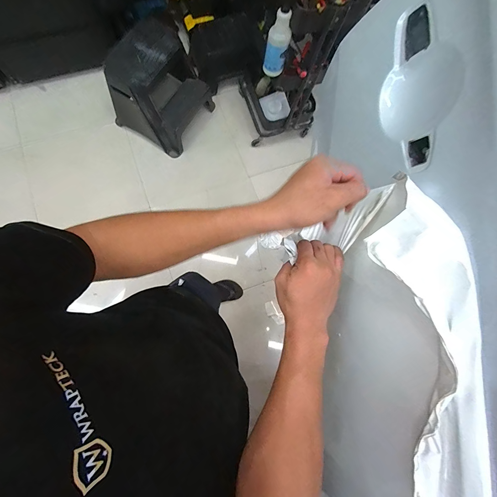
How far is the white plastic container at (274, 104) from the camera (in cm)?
151.8
